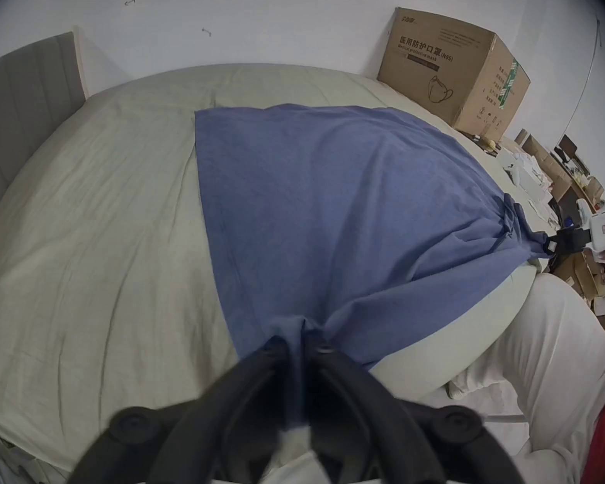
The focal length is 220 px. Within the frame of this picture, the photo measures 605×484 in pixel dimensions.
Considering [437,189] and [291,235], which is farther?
[437,189]

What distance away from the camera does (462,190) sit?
0.287m

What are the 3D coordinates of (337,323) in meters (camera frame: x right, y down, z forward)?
(0.025, 0.057, 0.146)

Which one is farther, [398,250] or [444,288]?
[398,250]

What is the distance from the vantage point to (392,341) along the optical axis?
14.3cm

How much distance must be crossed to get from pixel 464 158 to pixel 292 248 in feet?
1.646

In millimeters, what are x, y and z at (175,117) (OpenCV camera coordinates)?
(-238, -238, 327)

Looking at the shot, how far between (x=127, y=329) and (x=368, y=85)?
1.070 meters

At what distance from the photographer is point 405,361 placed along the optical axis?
0.460 ft

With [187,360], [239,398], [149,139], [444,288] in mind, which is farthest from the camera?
[149,139]

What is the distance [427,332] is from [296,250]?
13.2cm

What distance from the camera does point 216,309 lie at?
151 mm

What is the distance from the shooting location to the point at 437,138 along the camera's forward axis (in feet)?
1.459

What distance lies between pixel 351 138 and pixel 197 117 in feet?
0.902

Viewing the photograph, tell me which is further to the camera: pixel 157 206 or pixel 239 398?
pixel 157 206

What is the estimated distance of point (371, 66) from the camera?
0.942 m

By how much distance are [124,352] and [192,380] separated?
0.060m

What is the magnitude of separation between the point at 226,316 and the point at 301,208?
5.02 inches

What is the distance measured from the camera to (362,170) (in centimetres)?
28.2

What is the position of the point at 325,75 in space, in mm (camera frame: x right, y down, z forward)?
(100, -669, 720)

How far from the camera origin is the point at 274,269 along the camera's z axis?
0.584 ft

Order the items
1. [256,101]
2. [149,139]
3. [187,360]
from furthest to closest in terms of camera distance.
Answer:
1. [256,101]
2. [149,139]
3. [187,360]

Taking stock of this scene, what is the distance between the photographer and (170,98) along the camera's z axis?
15.64 inches
